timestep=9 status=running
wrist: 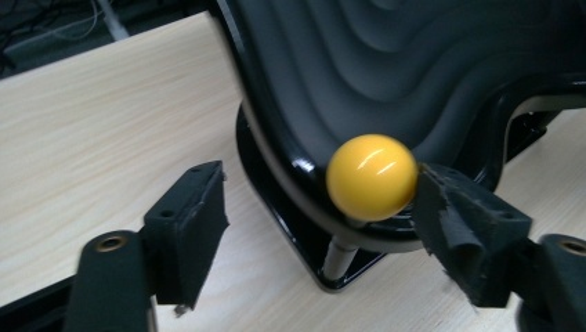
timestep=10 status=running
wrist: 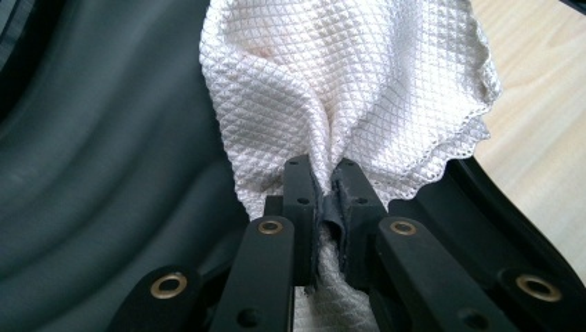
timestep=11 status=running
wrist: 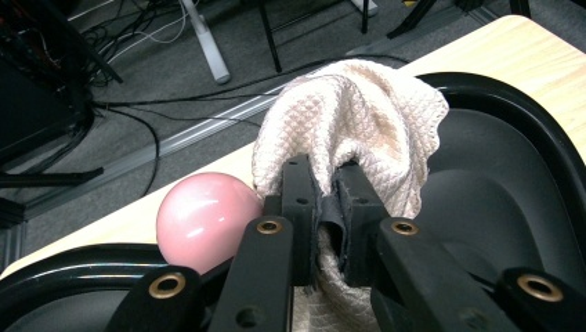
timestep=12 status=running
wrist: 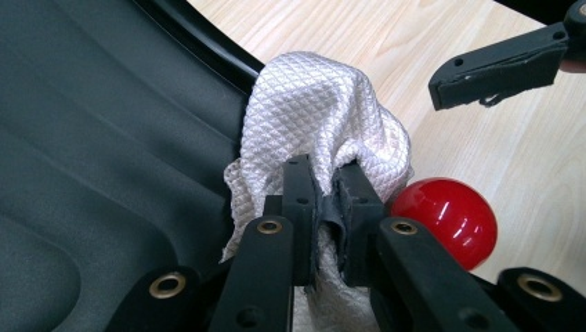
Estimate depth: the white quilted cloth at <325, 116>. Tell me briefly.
Maybe 4.0 inches.

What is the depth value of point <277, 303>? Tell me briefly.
2.0 inches.

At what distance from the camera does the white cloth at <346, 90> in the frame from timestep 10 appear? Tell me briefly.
4.2 inches or so.

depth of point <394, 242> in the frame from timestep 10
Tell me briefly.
Looks like 2.6 inches.

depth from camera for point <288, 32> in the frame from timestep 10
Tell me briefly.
4.4 inches.

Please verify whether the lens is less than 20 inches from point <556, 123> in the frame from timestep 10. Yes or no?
yes

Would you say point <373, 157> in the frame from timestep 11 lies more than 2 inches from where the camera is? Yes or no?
yes

